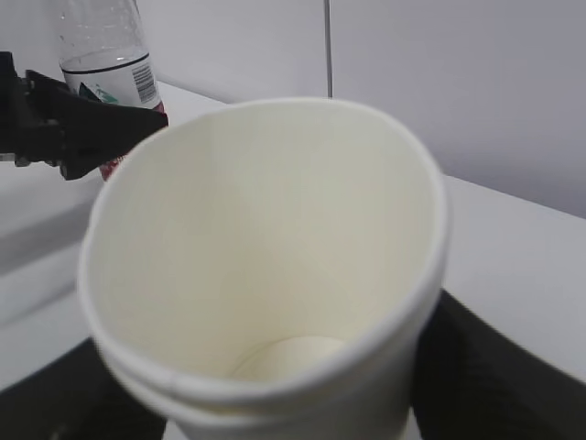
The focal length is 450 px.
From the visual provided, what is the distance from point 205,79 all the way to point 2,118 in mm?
394

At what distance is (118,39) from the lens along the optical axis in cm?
31.5

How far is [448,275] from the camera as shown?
0.944 ft

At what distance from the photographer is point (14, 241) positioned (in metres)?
0.380

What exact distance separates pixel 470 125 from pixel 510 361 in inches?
13.96

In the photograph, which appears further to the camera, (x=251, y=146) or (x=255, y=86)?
(x=255, y=86)

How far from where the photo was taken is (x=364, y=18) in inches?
16.37

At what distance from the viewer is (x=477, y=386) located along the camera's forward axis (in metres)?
0.076

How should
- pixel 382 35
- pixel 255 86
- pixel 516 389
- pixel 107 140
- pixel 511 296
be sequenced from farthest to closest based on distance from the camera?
pixel 255 86 > pixel 382 35 > pixel 107 140 > pixel 511 296 > pixel 516 389

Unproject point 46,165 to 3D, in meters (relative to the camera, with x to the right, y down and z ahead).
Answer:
(-0.278, -0.042, 0.506)

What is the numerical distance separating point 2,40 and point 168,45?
23.3 centimetres

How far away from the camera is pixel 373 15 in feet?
1.337

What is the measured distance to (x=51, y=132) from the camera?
288 millimetres

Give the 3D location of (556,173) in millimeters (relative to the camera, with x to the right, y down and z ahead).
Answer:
(208, -24, 362)

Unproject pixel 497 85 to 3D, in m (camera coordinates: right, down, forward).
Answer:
(0.162, -0.094, 0.362)

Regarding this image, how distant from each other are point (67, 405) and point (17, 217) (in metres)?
0.412

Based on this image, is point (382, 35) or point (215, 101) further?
point (215, 101)

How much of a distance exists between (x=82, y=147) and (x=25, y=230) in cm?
14.5

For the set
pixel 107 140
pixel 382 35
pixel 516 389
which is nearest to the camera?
pixel 516 389

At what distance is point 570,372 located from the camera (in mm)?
222

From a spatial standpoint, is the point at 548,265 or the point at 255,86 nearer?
the point at 548,265

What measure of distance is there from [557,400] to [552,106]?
0.333 metres

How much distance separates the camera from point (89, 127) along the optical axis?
0.980 ft
